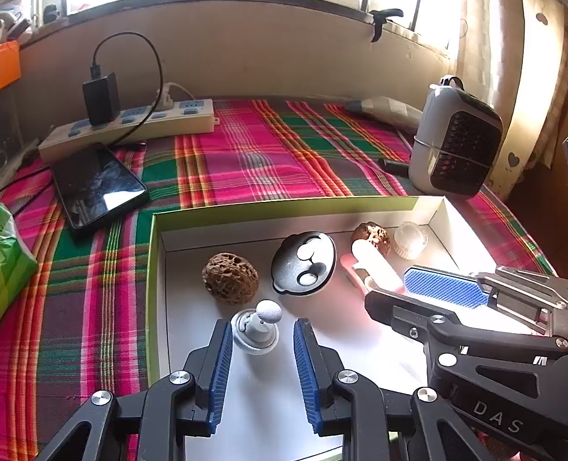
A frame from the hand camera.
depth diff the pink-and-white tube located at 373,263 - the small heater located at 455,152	-8.2 cm
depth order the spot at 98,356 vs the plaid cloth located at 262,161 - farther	the plaid cloth located at 262,161
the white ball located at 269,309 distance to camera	11.4 cm
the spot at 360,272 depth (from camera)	16.7 cm
